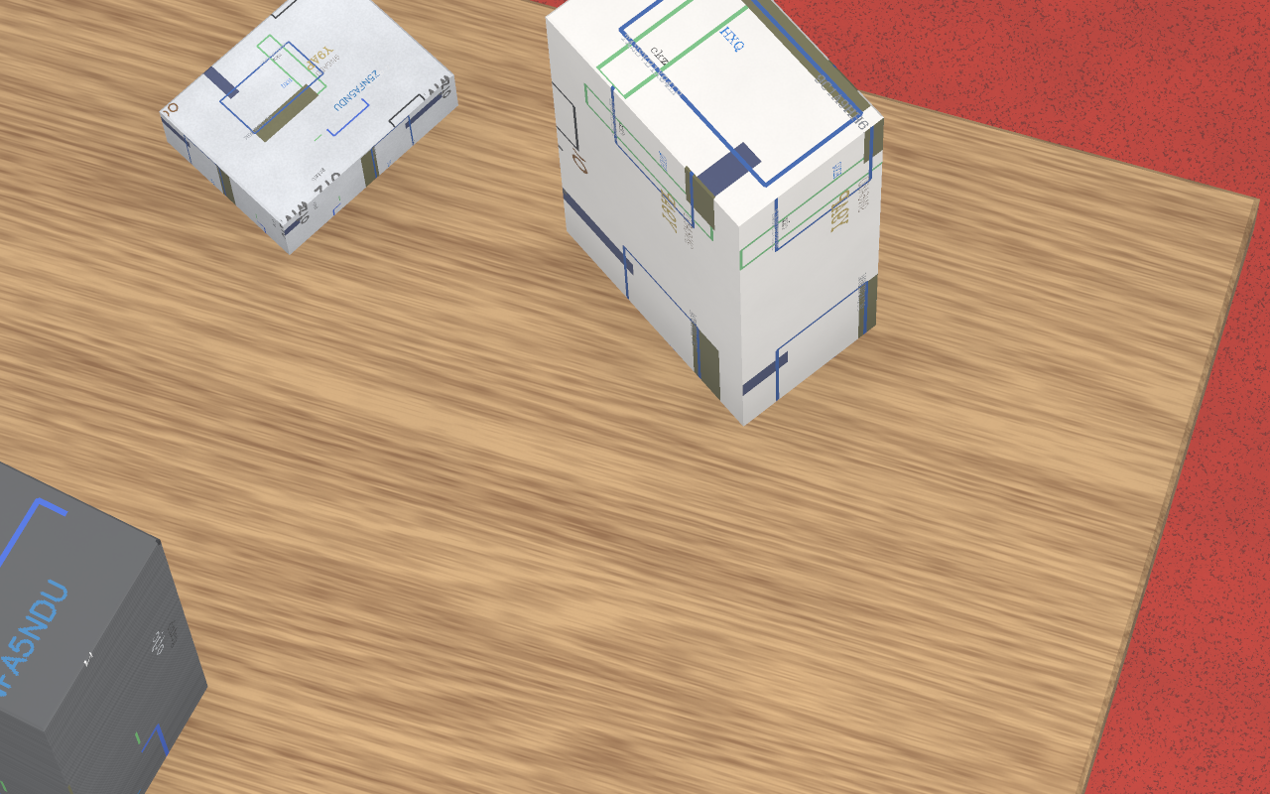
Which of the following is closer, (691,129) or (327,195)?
(691,129)

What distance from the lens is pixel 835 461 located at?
5.558 feet

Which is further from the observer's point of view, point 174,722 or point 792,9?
point 792,9

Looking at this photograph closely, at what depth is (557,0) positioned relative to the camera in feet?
8.126

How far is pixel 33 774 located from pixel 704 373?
0.289m

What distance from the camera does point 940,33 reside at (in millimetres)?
2463

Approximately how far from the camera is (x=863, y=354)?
1710 mm

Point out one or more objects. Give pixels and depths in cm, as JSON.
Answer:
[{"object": "box", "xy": [309, 112], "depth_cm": 172.6}]

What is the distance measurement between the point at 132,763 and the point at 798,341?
27.5 cm

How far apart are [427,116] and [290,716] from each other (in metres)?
0.232

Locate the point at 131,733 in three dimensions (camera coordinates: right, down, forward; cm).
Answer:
(-17.0, 11.4, 160.5)

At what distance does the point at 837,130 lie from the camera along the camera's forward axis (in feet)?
5.119

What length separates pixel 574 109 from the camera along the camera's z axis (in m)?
1.622

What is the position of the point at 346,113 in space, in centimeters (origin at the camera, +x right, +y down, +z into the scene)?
(-10.4, -10.3, 172.6)

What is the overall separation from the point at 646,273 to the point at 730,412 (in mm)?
62

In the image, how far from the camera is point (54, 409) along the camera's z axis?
1.711 metres

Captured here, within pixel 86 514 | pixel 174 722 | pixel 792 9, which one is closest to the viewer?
pixel 86 514

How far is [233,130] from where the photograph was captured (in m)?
1.725
